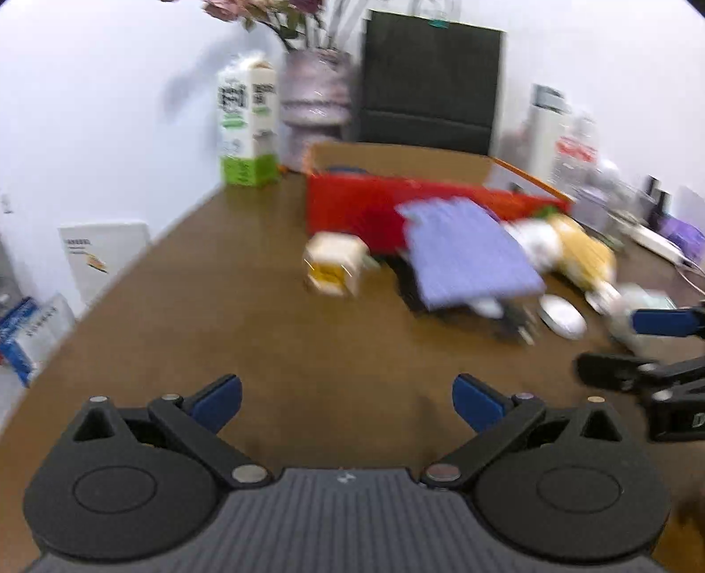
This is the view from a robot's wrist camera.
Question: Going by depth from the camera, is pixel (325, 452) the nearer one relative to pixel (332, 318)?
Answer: yes

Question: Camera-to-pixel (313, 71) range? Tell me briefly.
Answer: About 463 mm.

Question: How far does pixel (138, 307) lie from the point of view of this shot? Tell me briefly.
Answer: 238 mm from the camera.

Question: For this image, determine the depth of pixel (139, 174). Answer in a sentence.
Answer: It's roughly 683 mm from the lens.

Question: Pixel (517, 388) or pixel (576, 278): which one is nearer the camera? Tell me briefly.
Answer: Pixel (517, 388), by the look of it.

